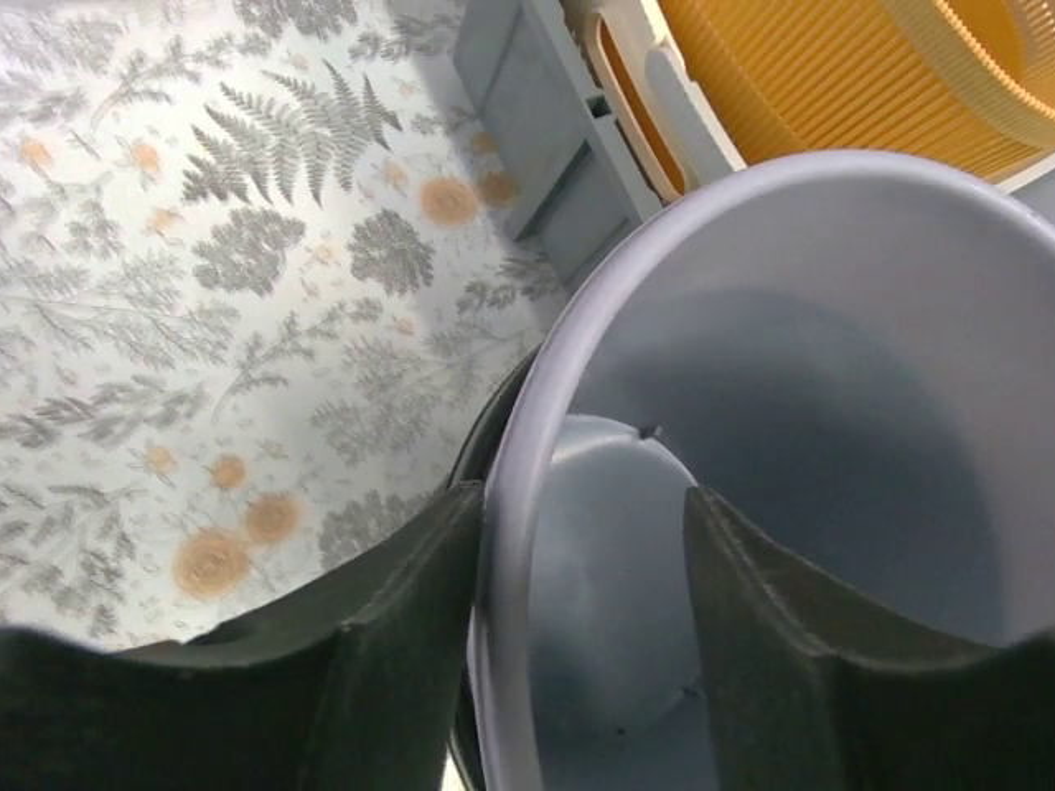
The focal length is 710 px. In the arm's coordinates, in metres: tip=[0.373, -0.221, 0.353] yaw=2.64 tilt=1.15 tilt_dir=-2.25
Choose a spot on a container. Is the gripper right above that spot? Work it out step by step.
Container: at (846, 346)
Going straight down, the gripper lands at: (390, 547)
Offset right in the picture ≈ 0.107 m
Offset up in the picture ≈ 0.056 m
Picture right, in the arm's axes = (cos(yaw), sin(yaw)) = (cos(2.64), sin(2.64)) = (-0.877, 0.481)
Picture up, in the arm's axes = (-sin(yaw), cos(yaw)) = (-0.481, -0.877)
Move = offset right × picture right + offset up × picture up = 0.107 × (-0.877, 0.481) + 0.056 × (-0.481, -0.877) = (-0.121, 0.002) m
Target = tip + move = (0.373, -0.221) + (-0.121, 0.002) = (0.252, -0.219) m
Length of the move = √((-0.121)² + 0.002²) = 0.121 m
Lined up (within 0.02 m)? 0.121 ≥ 0.02, so no
